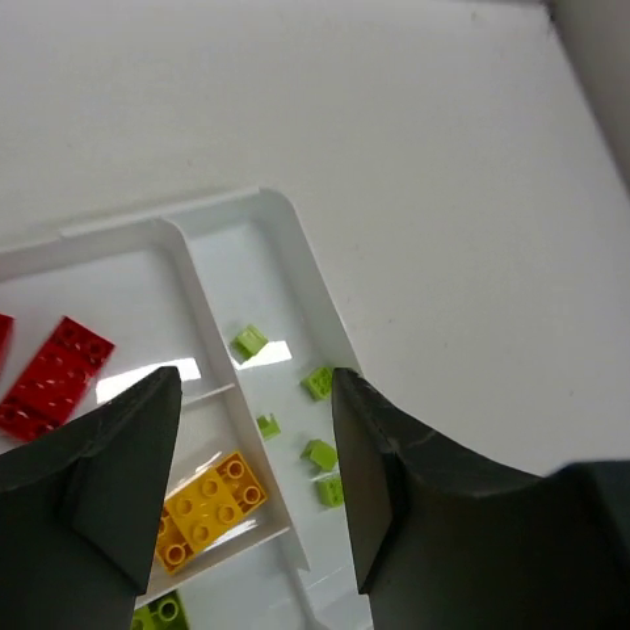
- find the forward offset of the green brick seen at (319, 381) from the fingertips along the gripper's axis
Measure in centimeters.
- Something like 9.1 centimeters.
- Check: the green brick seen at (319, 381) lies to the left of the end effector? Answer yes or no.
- No.
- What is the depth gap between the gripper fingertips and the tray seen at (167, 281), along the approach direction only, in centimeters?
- 13.4 centimeters or so.
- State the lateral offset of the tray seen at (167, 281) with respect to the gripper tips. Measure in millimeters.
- 63 millimeters to the left, approximately.
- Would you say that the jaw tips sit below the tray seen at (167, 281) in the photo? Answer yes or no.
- Yes.
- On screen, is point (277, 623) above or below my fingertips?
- In the 2D image, point (277, 623) is below the fingertips.
